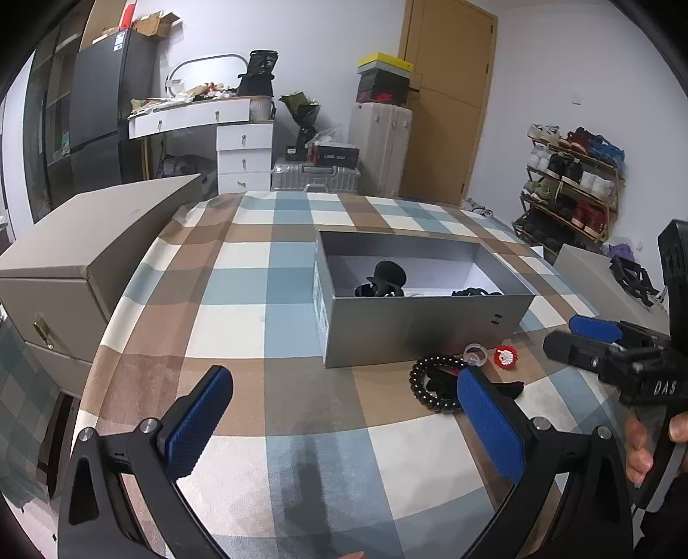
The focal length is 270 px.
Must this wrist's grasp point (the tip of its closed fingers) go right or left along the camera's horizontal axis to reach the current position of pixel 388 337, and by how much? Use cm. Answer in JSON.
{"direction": "right", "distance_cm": 3.0}

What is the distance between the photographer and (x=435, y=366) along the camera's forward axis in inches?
7.72

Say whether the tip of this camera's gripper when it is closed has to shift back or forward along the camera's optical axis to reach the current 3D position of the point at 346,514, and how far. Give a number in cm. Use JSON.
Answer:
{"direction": "back", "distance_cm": 2.5}

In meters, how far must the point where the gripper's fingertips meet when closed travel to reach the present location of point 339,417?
0.052

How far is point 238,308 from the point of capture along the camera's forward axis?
0.225m

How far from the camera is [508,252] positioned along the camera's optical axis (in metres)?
0.443

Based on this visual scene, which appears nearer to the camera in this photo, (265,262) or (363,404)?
(363,404)

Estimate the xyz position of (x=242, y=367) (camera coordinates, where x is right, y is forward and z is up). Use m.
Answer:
(-0.074, 0.176, -0.053)

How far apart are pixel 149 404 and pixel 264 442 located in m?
0.086

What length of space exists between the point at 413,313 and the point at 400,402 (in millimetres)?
63

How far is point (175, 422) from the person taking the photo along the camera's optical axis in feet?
0.205

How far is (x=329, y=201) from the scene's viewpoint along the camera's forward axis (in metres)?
0.504

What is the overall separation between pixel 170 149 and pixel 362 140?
1.449 m

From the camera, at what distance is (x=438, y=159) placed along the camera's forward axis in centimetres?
198.6

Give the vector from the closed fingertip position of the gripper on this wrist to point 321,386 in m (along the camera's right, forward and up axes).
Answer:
(-0.016, 0.045, -0.029)

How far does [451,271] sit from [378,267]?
0.112 meters

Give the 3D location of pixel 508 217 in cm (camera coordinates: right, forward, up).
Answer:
(130.8, 177.1, 61.4)

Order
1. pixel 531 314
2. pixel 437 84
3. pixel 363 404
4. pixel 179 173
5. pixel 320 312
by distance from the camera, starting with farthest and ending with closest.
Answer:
1. pixel 437 84
2. pixel 179 173
3. pixel 531 314
4. pixel 320 312
5. pixel 363 404

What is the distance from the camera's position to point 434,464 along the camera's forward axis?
13.3 cm

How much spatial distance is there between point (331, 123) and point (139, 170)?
1.416 meters

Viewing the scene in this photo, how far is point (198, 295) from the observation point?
0.754ft

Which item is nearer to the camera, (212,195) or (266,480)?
(266,480)

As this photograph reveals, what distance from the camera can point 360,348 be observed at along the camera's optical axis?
0.181m

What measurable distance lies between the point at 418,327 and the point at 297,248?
20.1cm

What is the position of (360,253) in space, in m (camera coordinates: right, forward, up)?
(0.015, 0.244, 0.038)

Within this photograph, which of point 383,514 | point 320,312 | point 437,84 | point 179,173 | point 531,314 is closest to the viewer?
point 383,514

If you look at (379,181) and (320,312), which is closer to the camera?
(320,312)
